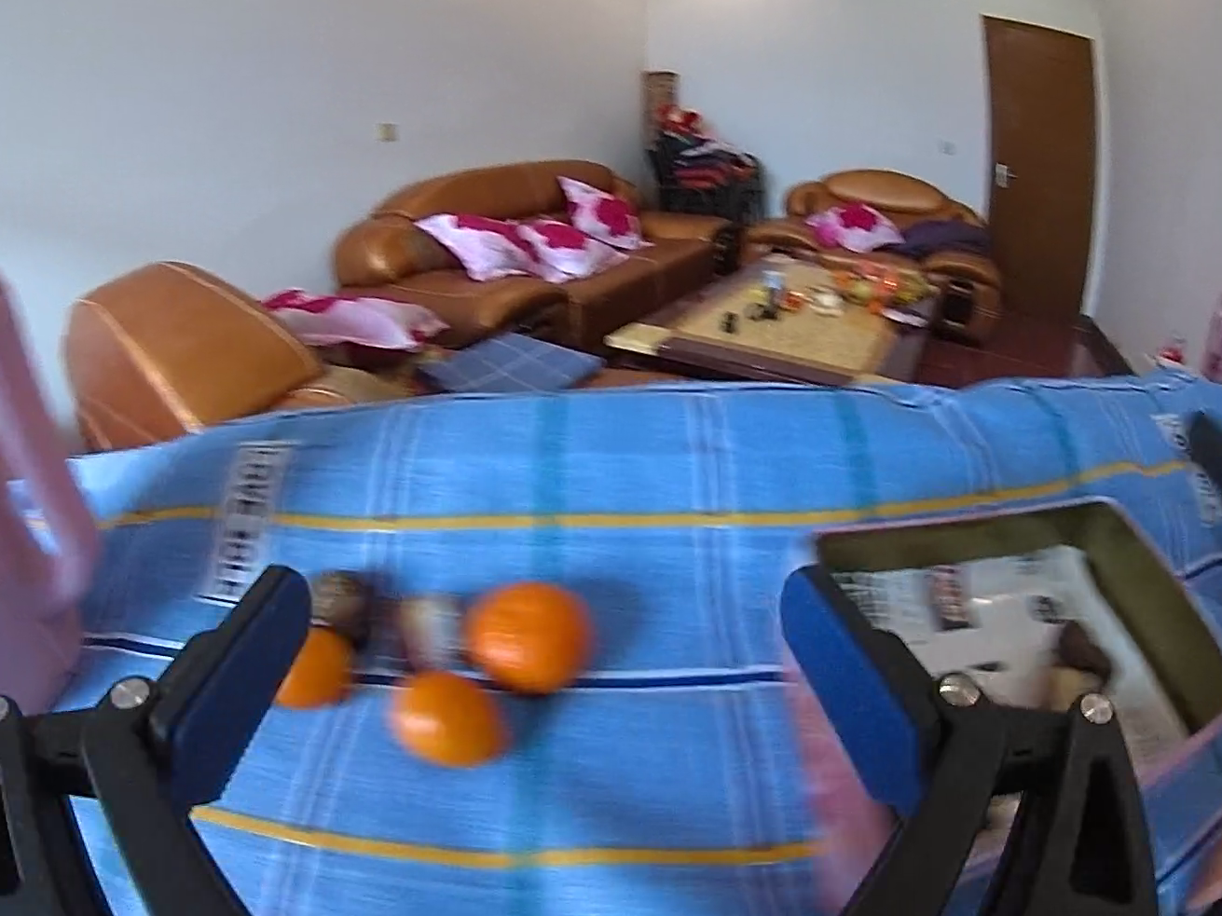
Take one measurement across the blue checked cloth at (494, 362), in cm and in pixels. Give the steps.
Physical size ≈ 43.2 cm
Edges: (427, 362), (602, 362)
Size in pixels = 602 − 427 = 175 px
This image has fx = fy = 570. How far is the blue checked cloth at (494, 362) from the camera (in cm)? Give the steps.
Depth = focal length × physical size / size in pixels = 570 × 43.2 / 175 = 140.7 cm
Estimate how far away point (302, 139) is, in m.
2.050
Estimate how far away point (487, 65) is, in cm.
270.2
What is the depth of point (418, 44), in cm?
233.9
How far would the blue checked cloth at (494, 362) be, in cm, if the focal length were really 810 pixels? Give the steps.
Depth = focal length × physical size / size in pixels = 810 × 43.2 / 175 = 200.0 cm
